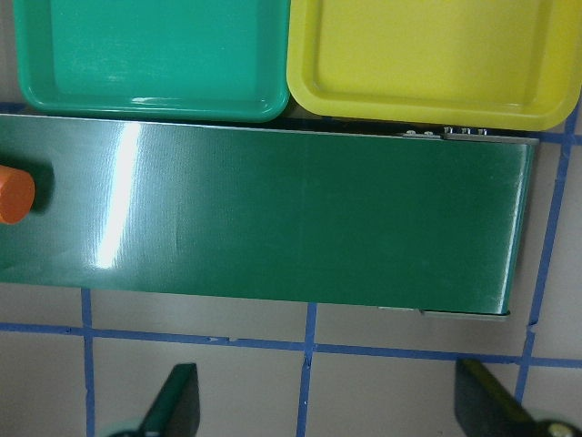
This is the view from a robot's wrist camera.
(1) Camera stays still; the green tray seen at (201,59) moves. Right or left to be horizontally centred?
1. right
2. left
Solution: 1
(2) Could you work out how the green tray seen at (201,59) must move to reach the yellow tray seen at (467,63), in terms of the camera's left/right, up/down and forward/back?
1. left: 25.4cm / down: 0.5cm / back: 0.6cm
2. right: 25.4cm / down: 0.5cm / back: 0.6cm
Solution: 2
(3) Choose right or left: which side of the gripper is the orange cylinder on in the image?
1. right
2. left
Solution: 2
